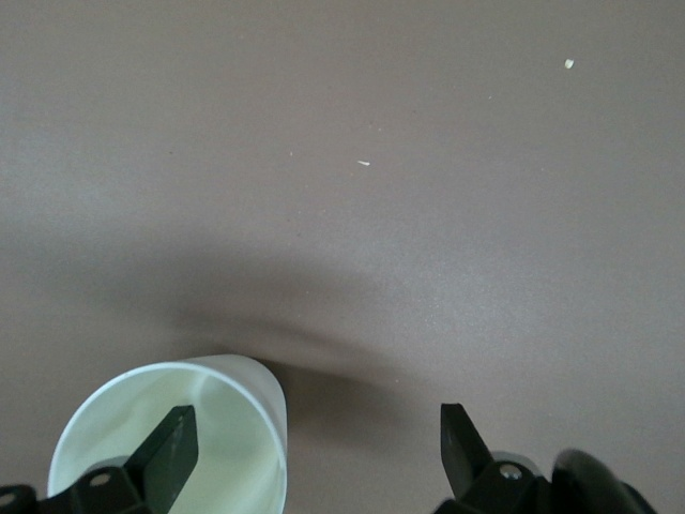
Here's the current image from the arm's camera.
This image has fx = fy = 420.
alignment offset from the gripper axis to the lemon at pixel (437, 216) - not found
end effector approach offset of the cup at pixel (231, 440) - 4.3 centimetres
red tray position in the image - not in view
